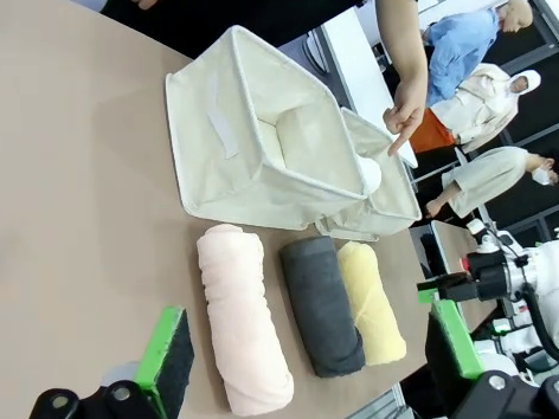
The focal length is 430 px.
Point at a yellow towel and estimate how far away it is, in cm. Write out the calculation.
Position in the image: (372, 302)
Endpoints: (353, 243), (388, 362)
Size in pixels = sqrt((388 - 353)^2 + (362 - 243)^2) = 124 px
True size ≈ 21.8 cm
Depth = focal length * true size / size in pixels = 430 * 21.8 / 124 = 75.6 cm
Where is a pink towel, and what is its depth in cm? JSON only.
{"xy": [243, 320], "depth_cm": 43.7}
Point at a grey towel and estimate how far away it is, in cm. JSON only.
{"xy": [323, 305], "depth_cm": 58.2}
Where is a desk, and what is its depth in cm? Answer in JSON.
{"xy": [57, 213], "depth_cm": 36.0}
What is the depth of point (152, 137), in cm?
51.2
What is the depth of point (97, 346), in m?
0.341
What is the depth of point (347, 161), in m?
0.712
